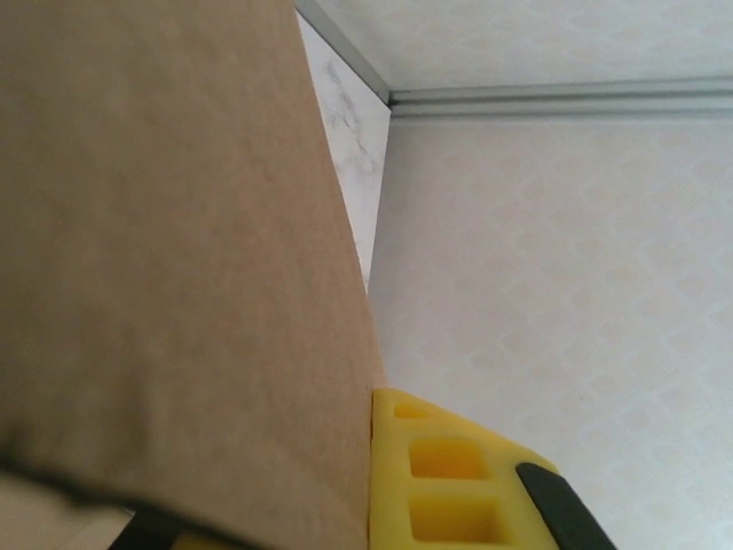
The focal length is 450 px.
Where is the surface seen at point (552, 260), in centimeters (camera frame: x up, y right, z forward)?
(1.6, 23.5, 56.0)

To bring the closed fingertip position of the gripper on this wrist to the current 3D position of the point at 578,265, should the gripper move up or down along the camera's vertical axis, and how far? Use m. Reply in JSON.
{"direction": "up", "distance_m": 0.039}

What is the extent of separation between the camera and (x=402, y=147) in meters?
0.646

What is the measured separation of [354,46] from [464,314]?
35.8 cm

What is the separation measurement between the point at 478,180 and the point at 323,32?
27.9 centimetres

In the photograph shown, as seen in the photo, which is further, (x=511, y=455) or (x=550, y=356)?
(x=550, y=356)

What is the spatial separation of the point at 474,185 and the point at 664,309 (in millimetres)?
270

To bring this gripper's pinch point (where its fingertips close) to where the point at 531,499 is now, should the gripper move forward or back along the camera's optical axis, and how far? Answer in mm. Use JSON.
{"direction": "back", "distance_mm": 39}

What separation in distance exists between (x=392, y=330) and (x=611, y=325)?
0.909 ft

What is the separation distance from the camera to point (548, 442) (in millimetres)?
554

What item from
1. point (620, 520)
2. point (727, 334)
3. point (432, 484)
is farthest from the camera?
point (620, 520)

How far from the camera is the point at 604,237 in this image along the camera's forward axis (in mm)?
537

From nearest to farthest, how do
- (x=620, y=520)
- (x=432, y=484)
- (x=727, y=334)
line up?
(x=432, y=484) → (x=727, y=334) → (x=620, y=520)

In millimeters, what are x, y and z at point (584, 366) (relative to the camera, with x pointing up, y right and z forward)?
(-113, 266, 540)

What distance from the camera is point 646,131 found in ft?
1.713

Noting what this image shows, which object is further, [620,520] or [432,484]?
[620,520]

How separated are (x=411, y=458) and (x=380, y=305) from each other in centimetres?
57.7

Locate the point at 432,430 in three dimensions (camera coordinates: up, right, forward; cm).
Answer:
(-2.6, 1.1, 7.3)

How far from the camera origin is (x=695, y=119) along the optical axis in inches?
19.61

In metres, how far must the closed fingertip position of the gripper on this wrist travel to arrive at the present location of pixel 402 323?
0.542

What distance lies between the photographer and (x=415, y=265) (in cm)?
63.0

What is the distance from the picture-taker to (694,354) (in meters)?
0.494

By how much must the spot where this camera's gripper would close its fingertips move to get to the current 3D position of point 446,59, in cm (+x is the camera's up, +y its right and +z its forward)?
(27.8, 9.3, 42.2)

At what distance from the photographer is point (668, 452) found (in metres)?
0.501

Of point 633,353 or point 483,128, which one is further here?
point 483,128

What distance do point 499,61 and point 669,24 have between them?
0.163 m

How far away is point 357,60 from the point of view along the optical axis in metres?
0.516
